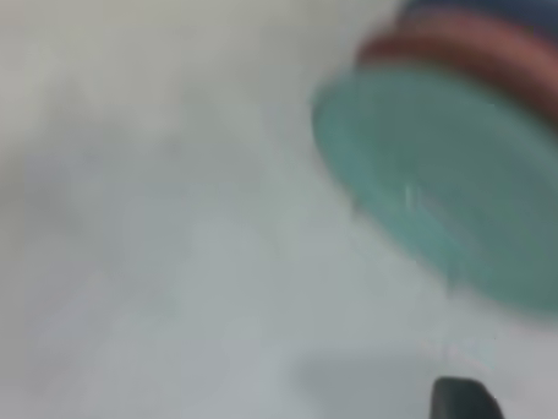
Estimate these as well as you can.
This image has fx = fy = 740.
What distance separates the spot at pixel (252, 382) from the camera, in meters? Roughly is fine. Format: JSON
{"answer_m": 0.49}
How far does the spot at pixel (295, 126) lie from the point of view of this shot, in meters? Roughly is fine. Format: JSON
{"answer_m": 0.53}
How far is the spot at pixel (48, 396) from me, looking through this camera, in meters? Roughly is fine. Format: JSON
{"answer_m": 0.48}
